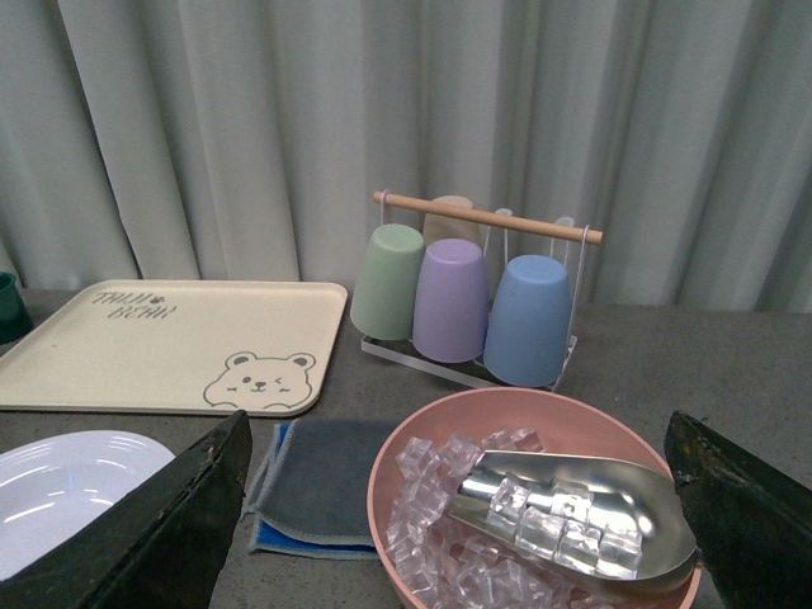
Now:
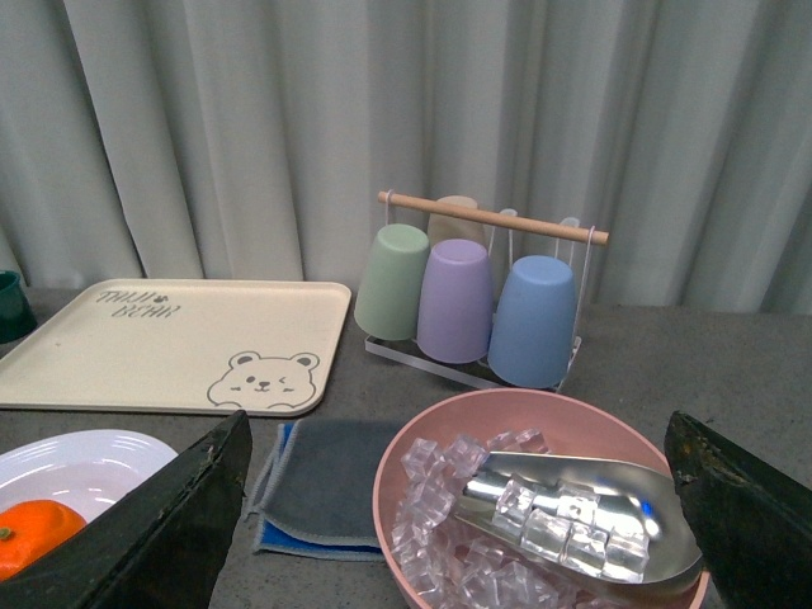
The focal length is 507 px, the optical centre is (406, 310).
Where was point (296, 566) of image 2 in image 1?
[291, 566]
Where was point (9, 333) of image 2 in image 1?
[6, 334]
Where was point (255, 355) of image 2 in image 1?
[251, 356]
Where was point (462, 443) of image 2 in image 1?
[457, 442]
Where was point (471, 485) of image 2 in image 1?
[466, 483]
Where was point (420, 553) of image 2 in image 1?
[415, 552]
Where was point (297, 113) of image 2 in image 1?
[292, 114]
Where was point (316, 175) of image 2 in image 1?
[312, 176]
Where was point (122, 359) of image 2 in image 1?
[118, 360]
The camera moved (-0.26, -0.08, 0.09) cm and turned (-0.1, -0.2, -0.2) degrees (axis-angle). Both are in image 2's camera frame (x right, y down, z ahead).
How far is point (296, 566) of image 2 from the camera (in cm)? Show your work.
In image 1: (291, 566)
Lens distortion: small
With the camera's turn undone = (291, 566) rotated by (0.1, 0.2, 0.2) degrees = (292, 564)
Disparity in x = 292 - 296 = -4 px, too small to triangulate
Depth ≈ 37.4 cm
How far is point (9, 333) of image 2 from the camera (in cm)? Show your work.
In image 1: (6, 334)
Lens distortion: small
With the camera's turn undone = (6, 334) rotated by (0.1, 0.2, 0.2) degrees = (9, 332)
Disparity in y = 332 - 333 = -1 px, too small to triangulate
Depth ≈ 63.8 cm
